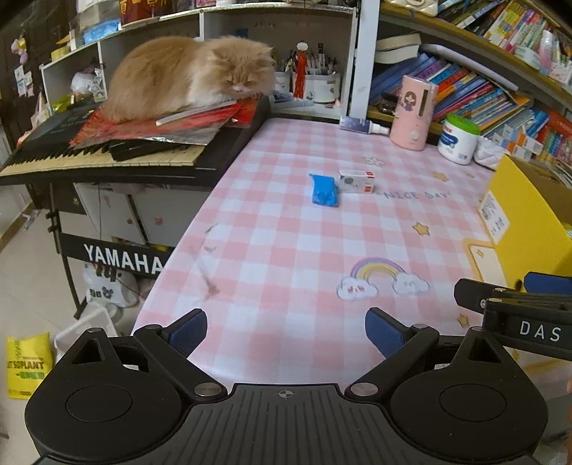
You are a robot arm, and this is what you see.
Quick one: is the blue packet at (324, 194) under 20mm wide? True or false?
False

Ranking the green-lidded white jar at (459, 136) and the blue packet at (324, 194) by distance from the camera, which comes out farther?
The green-lidded white jar

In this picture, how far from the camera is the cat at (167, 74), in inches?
About 17.1in

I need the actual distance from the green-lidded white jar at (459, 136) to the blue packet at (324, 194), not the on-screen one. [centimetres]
About 40.4cm

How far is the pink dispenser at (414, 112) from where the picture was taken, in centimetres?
About 47.5cm

